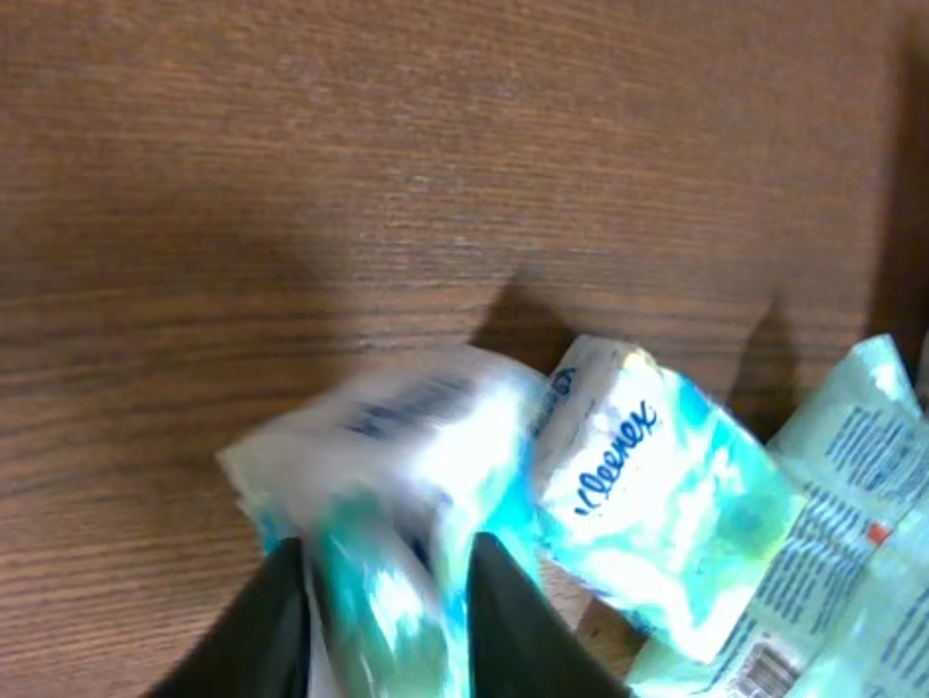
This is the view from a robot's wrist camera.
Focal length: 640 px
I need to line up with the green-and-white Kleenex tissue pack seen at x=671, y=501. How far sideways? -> The arm's lateral step to align the jaws with the green-and-white Kleenex tissue pack seen at x=671, y=501 is 66 mm to the right.
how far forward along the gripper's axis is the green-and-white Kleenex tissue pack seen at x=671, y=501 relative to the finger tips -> The approach-axis offset between the TCP and the green-and-white Kleenex tissue pack seen at x=671, y=501 is 49 mm.
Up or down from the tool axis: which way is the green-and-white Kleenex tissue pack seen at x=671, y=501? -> To aim directly at the green-and-white Kleenex tissue pack seen at x=671, y=501, the end effector must shift, in its own frame, down.
